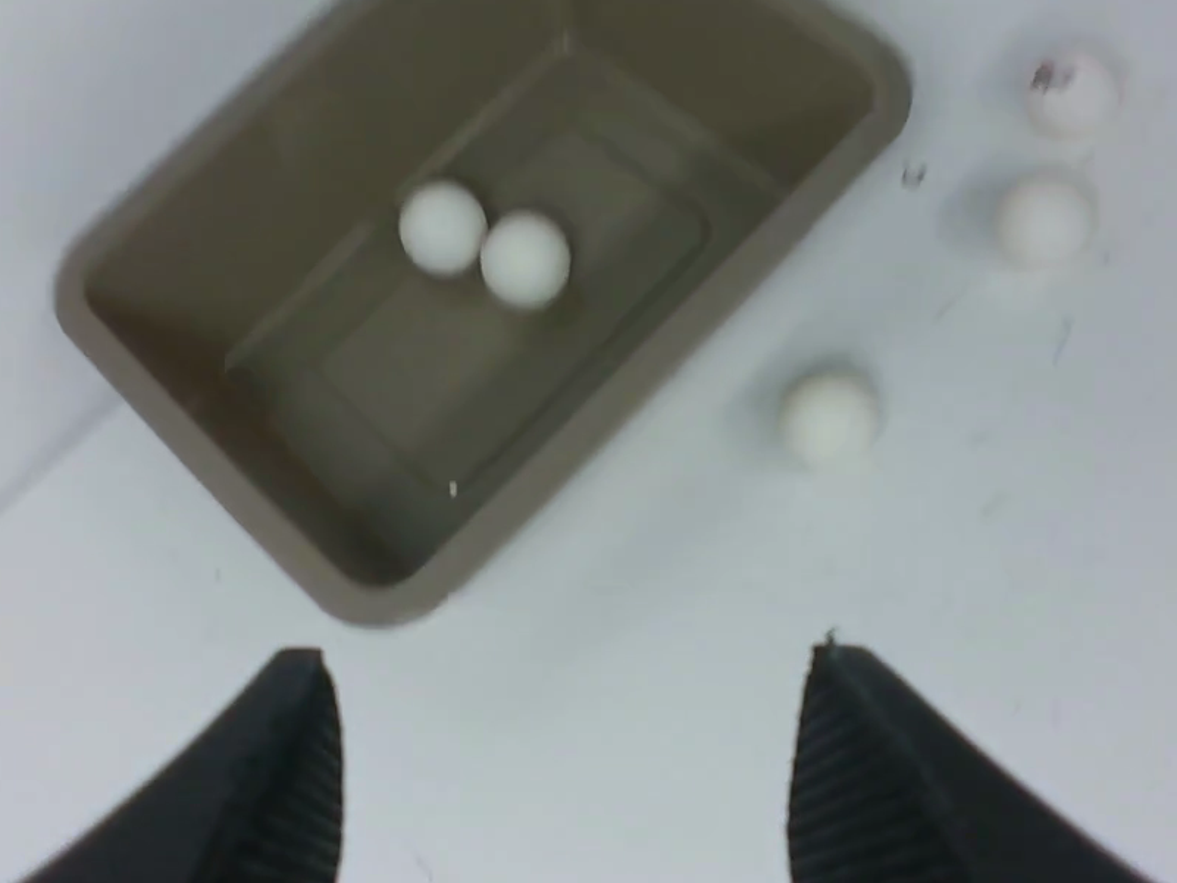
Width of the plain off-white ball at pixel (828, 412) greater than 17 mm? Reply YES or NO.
YES
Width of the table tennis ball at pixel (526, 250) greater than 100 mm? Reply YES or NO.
NO
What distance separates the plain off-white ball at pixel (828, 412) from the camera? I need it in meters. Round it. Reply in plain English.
In this image, the depth of the plain off-white ball at pixel (828, 412) is roughly 0.52 m.
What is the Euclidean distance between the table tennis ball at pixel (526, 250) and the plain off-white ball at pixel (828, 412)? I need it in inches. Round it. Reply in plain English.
A string stretched from the table tennis ball at pixel (526, 250) to the plain off-white ball at pixel (828, 412) would measure 6 in.
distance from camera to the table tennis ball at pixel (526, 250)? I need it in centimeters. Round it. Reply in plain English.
The camera sees the table tennis ball at pixel (526, 250) at a depth of 57 cm.
